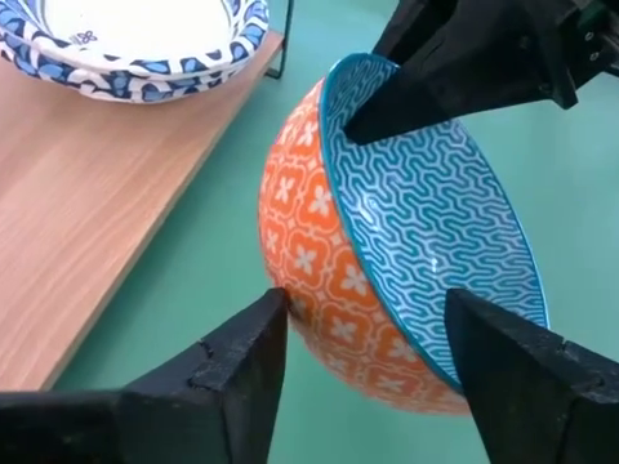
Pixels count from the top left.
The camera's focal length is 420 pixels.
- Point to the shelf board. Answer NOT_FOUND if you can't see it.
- (70, 206)
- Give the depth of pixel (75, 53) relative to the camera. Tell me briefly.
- Pixel (75, 53) sits 249 mm from the camera.
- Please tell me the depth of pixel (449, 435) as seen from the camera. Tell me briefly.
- From the viewpoint of this photo, pixel (449, 435) is 281 mm away.
